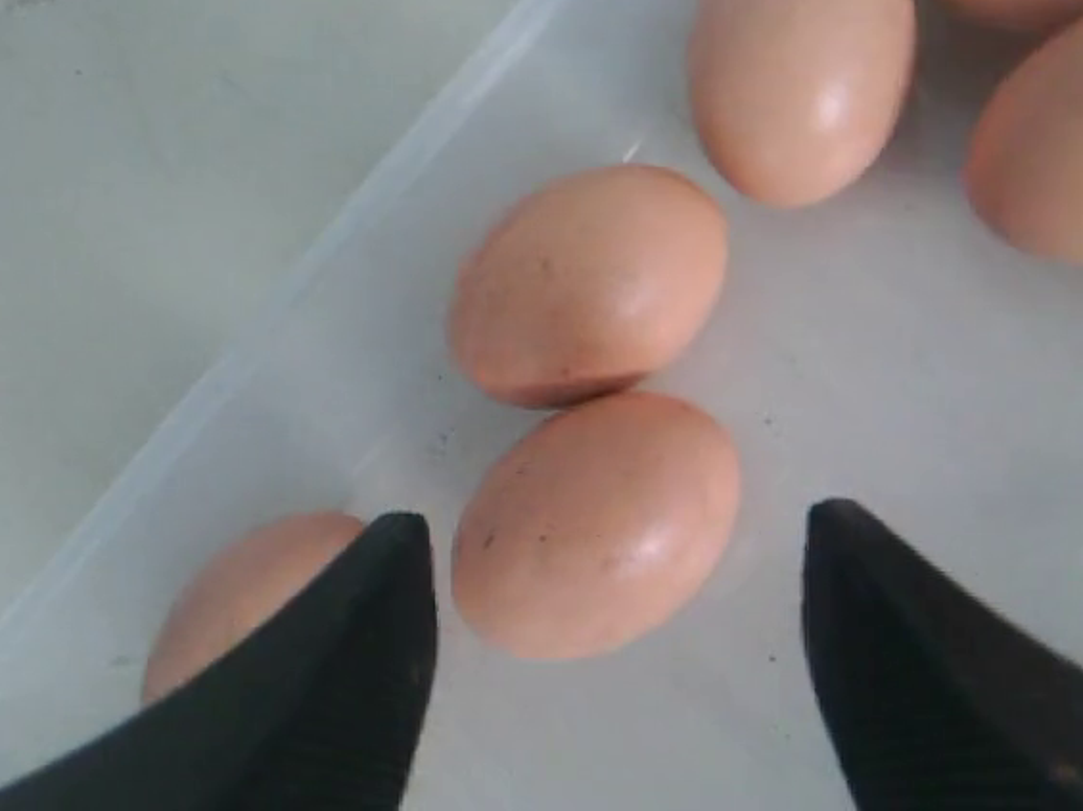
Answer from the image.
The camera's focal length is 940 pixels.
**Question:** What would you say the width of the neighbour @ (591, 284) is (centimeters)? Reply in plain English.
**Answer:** The span of the neighbour @ (591, 284) from edge to edge is 5.5 cm.

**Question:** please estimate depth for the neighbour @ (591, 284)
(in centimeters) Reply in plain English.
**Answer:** In camera coordinates, the neighbour @ (591, 284) has a depth of 16.4 cm.

